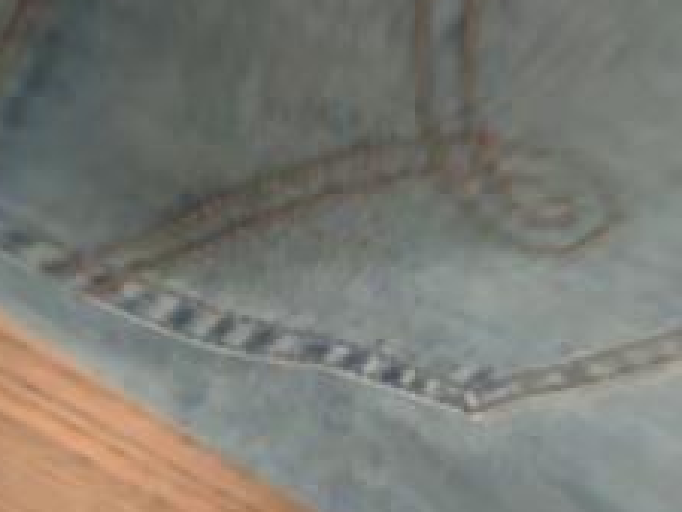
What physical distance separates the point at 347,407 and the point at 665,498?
0.079m

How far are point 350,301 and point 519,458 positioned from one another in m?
0.057

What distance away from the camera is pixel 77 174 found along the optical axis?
202mm

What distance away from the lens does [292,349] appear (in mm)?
217

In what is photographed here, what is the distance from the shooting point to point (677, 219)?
18.9cm

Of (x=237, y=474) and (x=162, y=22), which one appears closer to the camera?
(x=162, y=22)

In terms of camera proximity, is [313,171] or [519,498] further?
[519,498]

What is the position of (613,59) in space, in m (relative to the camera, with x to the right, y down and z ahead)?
(0.050, -0.036, 0.175)

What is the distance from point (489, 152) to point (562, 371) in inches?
2.15

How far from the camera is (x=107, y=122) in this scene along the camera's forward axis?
0.196 m

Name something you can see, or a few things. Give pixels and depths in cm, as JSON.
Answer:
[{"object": "back pocket", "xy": [422, 134], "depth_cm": 18.8}]

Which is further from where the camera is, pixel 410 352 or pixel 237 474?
pixel 237 474

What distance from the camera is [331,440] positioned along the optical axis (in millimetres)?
230

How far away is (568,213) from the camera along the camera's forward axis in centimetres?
19.2

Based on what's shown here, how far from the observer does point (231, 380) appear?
0.734 feet

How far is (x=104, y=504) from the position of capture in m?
0.248

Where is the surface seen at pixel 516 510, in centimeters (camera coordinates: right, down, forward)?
(4.3, 6.1, 23.4)

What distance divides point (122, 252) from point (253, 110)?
0.043m
